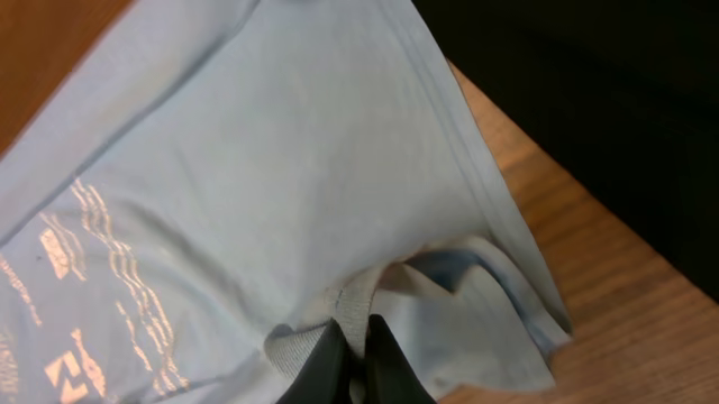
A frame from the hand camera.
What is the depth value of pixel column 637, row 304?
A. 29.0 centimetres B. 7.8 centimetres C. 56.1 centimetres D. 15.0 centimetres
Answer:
D
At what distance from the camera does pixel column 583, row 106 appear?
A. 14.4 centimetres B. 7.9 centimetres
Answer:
A
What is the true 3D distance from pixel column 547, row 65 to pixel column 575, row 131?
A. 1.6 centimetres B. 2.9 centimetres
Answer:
B
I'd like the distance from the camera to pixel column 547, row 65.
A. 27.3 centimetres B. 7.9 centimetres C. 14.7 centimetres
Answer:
C
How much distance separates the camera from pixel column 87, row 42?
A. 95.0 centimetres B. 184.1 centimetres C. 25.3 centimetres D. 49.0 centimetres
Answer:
C
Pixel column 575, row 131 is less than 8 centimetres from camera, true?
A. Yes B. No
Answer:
B
